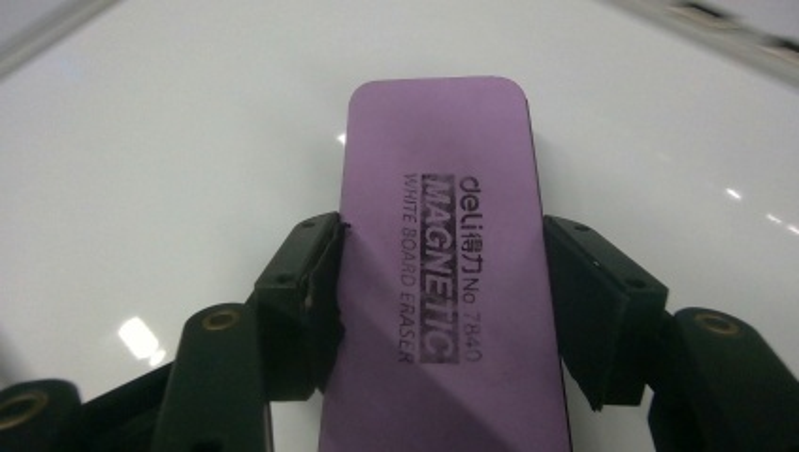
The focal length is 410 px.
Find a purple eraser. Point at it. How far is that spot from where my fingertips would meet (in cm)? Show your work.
Where the fingertips would meet: pixel (431, 249), depth ≈ 11.2 cm
Purple eraser: pixel (445, 385), depth ≈ 7.6 cm
Ahead = object depth - fingertip depth = 7.6 - 11.2 = -3.6 cm
Right of the fingertips ≈ 0.0 cm
Down from the fingertips ≈ 2.3 cm
Straight-line distance = √(ahead² + right² + down²) = √((-3.6)² + 0.0² + 2.3²) = 4.3 cm
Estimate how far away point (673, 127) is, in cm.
14.1
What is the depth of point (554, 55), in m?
0.156
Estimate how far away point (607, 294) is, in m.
0.067
